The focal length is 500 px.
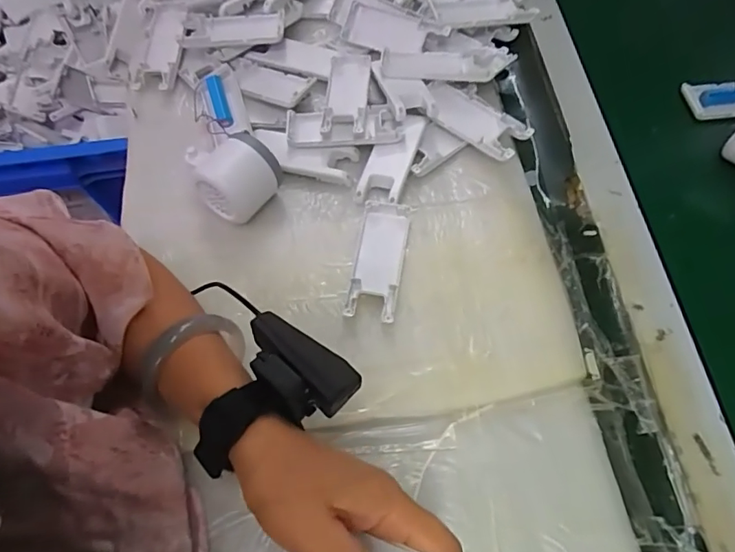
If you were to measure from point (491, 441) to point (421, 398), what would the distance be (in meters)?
0.055

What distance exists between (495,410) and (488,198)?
0.590 feet

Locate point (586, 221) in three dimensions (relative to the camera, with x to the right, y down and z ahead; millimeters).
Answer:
(185, -46, 435)

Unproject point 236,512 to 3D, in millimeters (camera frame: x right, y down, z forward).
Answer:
(-89, 159, 328)

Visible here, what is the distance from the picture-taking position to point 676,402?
0.368 meters

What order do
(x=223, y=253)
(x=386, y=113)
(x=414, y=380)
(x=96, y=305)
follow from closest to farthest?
(x=96, y=305), (x=414, y=380), (x=223, y=253), (x=386, y=113)

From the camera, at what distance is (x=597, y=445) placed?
35.2 cm

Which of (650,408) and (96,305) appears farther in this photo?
(650,408)

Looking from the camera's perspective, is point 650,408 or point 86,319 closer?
point 86,319

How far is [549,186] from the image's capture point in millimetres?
450

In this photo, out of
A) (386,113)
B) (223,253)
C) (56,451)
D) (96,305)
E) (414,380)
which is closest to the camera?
(56,451)

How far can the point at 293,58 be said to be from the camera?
49.7 centimetres

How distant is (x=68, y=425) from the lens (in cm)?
22.8

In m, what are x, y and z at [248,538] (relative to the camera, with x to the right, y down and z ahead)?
(-0.078, 0.173, 0.320)

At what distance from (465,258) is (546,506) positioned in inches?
7.31

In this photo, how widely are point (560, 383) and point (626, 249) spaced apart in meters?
0.138

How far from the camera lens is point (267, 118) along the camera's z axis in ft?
1.549

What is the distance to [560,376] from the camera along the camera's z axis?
1.205ft

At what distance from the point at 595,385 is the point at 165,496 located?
30.0 centimetres

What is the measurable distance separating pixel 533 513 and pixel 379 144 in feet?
1.024

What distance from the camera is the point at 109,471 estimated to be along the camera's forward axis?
0.249m

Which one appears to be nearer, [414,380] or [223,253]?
[414,380]

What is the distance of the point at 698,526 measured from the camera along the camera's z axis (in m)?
0.331
